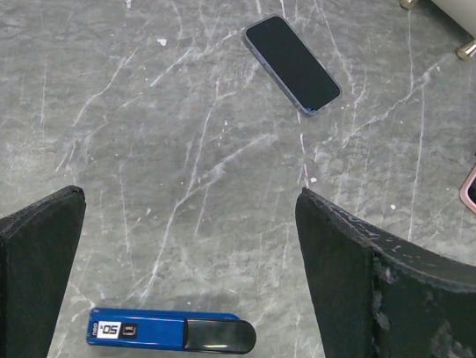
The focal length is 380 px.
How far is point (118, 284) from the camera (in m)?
0.373
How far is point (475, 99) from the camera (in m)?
0.591
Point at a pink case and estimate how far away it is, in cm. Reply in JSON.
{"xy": [472, 206], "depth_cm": 50.2}
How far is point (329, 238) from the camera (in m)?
0.108
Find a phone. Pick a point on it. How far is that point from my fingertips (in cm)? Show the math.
Where the fingertips would meet: at (188, 194), depth ≈ 14.9 cm
Phone: at (285, 58), depth ≈ 51.6 cm
Forward = object depth − fingertip depth = 51.6 − 14.9 = 36.7 cm
Right of the fingertips ≈ 11.8 cm
Down from the fingertips ≈ -14.1 cm
Straight-line distance = √(forward² + right² + down²) = √(36.7² + 11.8² + (-14.1)²) = 41.0 cm
